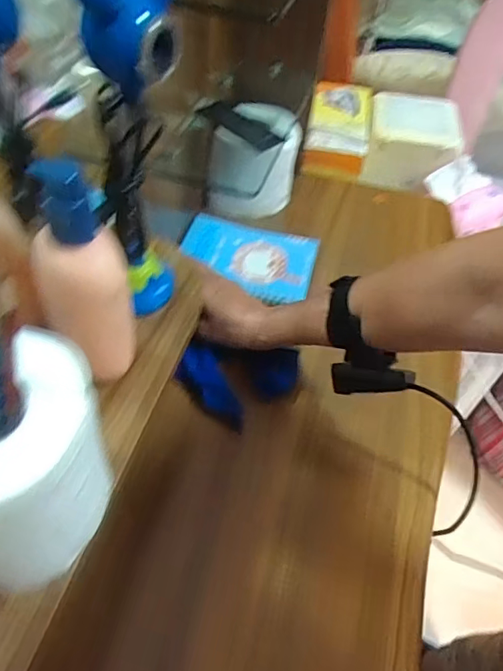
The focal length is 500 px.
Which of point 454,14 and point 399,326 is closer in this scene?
point 399,326

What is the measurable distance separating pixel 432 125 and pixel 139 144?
27.42 inches

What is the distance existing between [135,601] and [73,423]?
0.344m

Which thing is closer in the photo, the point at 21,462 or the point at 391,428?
the point at 21,462

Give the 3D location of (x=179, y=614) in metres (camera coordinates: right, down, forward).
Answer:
(-0.072, 0.278, 0.508)

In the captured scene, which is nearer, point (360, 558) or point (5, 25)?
point (5, 25)

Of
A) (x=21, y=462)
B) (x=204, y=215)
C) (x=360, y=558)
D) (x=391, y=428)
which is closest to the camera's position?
(x=21, y=462)

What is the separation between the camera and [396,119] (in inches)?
33.99

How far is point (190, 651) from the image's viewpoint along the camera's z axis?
1.619 feet

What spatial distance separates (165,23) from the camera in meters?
0.268

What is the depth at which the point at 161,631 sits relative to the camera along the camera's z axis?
1.640 feet

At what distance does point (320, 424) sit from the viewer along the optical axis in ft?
1.695

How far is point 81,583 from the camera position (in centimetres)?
49.8

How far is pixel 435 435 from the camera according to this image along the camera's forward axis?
0.510 m

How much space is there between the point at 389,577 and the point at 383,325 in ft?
0.704

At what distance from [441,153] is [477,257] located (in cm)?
54.8

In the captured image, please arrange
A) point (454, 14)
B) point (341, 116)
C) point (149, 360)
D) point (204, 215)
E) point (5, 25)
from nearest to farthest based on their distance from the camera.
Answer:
1. point (5, 25)
2. point (149, 360)
3. point (204, 215)
4. point (341, 116)
5. point (454, 14)

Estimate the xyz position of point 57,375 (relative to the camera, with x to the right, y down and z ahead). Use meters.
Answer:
(-0.100, 0.021, 0.255)

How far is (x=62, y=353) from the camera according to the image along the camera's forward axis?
0.263 meters

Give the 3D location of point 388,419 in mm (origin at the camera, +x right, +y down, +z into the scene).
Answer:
(141, 86, 526)

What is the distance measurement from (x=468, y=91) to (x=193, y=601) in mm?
1043

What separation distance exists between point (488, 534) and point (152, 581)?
0.943 meters

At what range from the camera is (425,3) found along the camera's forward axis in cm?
148.4
